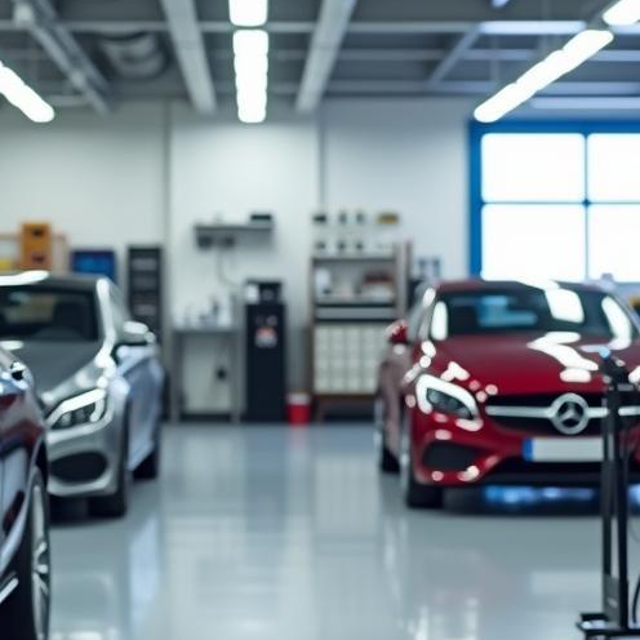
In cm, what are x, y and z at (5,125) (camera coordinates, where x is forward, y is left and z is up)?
(1732, 376, 233)

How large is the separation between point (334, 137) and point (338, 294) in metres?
2.00

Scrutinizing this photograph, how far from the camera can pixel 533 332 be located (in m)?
8.63

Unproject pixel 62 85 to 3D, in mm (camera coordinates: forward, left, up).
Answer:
(16521, 2938, 2674)

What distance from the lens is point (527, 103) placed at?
1768 cm

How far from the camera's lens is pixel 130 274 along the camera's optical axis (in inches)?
668

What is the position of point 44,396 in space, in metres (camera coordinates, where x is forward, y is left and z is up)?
(7.37, 1.40, -0.39)

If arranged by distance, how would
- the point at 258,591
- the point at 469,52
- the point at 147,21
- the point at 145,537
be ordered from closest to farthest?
1. the point at 258,591
2. the point at 145,537
3. the point at 147,21
4. the point at 469,52

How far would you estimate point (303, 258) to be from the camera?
17282 mm

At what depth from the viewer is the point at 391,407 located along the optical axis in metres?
9.35

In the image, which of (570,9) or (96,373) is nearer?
(96,373)

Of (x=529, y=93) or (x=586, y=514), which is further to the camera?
(x=529, y=93)

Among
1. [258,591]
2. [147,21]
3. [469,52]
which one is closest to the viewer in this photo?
[258,591]

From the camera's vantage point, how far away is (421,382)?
8.01m

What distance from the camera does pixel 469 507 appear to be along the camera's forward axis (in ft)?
27.8

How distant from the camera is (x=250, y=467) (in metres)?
11.2

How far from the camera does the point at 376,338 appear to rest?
54.0 feet

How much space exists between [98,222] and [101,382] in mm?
9904

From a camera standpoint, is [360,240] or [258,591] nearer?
[258,591]

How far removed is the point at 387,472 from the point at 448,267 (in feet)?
23.7

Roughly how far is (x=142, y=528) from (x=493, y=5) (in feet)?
20.9

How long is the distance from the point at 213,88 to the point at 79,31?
3664 millimetres

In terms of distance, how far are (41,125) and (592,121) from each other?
6.72 metres
